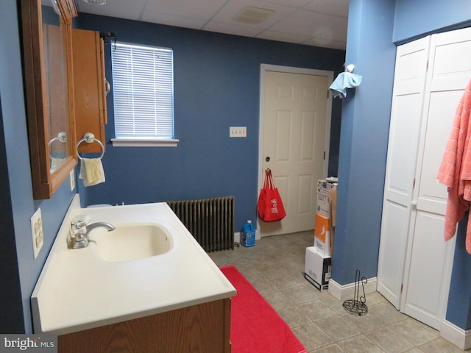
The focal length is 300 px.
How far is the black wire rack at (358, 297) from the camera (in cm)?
239.6
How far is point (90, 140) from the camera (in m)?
1.684
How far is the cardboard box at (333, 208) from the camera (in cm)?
251.6
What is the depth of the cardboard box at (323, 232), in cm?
260.4
